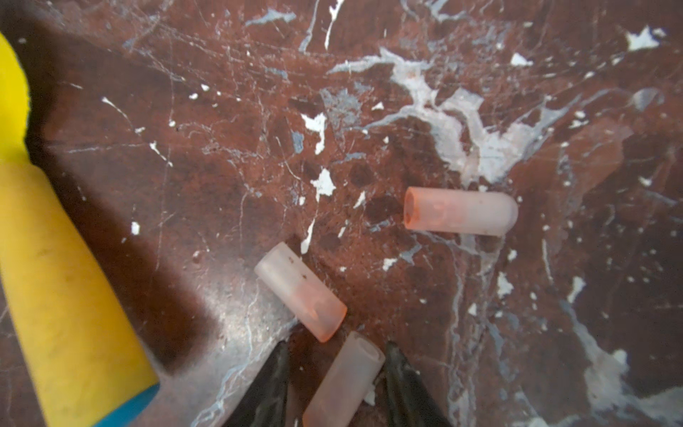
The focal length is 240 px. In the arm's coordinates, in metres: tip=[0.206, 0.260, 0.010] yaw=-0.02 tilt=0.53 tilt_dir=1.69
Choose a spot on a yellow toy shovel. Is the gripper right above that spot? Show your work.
Yellow toy shovel: pixel (55, 278)
Spot straight below the gripper: (330, 348)
Gap right in the picture ≈ -0.089 m
Gap up in the picture ≈ 0.030 m
Picture right, in the arm's axes = (cos(yaw), sin(yaw)) = (cos(-0.02), sin(-0.02)) = (1.000, -0.020)
Picture up, in the arm's axes = (-sin(yaw), cos(yaw)) = (0.020, 1.000)
Move = gap right × picture right + gap up × picture up = -0.089 × (1.000, -0.020) + 0.030 × (0.020, 1.000) = (-0.088, 0.032) m
Target = tip + move = (0.206, 0.260) + (-0.088, 0.032) = (0.118, 0.292) m
Length of the move = √((-0.088)² + 0.032²) = 0.094 m
Lined up (within 0.02 m)? 0.094 ≥ 0.02, so no
